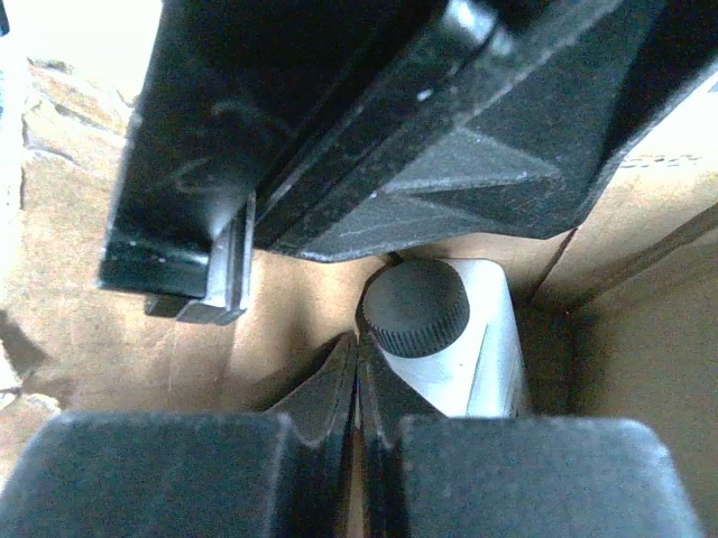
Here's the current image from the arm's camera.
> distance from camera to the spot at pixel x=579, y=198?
8.7 cm.
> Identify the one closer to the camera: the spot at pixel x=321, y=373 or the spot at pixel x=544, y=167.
The spot at pixel x=544, y=167.
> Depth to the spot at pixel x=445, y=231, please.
8.3 cm.
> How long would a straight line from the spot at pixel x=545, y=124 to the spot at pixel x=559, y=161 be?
1.2 cm.
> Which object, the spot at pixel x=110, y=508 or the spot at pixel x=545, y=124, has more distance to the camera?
The spot at pixel x=545, y=124.
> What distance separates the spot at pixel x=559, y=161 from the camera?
7.2 cm.
